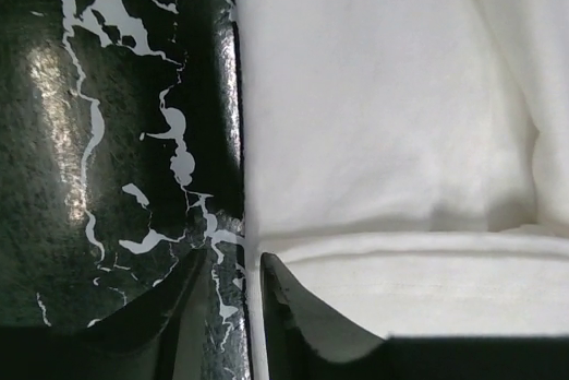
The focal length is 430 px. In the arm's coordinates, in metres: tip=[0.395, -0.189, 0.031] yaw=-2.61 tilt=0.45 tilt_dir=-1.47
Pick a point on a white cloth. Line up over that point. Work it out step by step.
White cloth: pixel (415, 72)
Going straight down, the gripper lands at: (224, 235)
Gap right in the image ≈ 0.066 m
Gap up in the image ≈ 0.062 m
Image right, in the arm's axes = (cos(yaw), sin(yaw)) = (cos(-2.61), sin(-2.61)) = (-0.862, -0.507)
Image up, in the arm's axes = (-sin(yaw), cos(yaw)) = (0.507, -0.862)
Move = gap right · image right + gap up · image up = 0.066 · (-0.862, -0.507) + 0.062 · (0.507, -0.862) = (-0.025, -0.087) m
New position = tip + move = (0.395, -0.189) + (-0.025, -0.087) = (0.370, -0.276) m
Length of the move = √((-0.025)² + (-0.087)²) = 0.091 m
Lined up already (within 0.02 m)? 0.091 ≥ 0.02, so no
